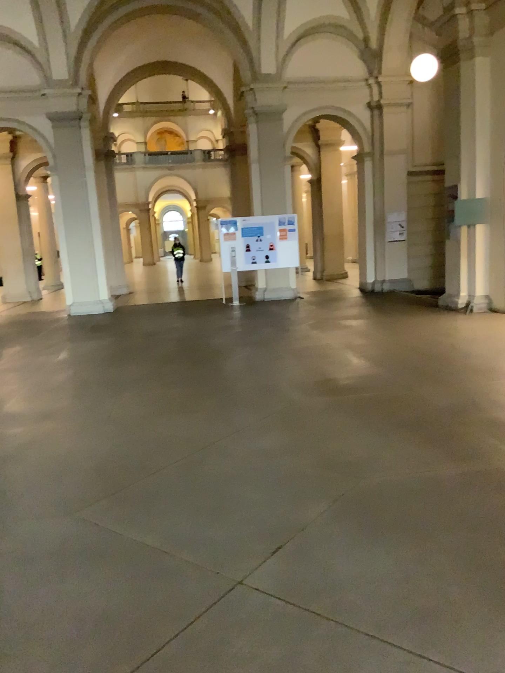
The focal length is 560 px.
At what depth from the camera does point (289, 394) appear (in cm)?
488

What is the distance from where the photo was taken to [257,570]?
7.80 feet

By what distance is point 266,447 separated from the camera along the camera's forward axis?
12.4ft

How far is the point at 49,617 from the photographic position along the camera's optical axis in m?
2.15

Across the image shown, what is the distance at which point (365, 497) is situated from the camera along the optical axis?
298 centimetres

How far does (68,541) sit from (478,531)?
6.36ft

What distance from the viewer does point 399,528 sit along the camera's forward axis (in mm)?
2641

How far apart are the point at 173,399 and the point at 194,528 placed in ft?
7.16

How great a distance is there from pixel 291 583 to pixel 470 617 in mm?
677

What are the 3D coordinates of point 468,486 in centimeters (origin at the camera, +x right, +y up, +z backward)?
(117, -85, -303)

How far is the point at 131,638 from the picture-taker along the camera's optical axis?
2.00 metres

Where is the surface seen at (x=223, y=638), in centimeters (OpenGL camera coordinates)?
(-10, -110, -198)

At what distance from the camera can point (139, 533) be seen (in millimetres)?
2732

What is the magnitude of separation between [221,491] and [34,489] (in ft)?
3.74

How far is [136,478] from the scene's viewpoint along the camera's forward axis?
11.1 ft

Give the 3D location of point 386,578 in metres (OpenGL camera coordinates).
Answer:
(0.55, -1.01, -2.26)
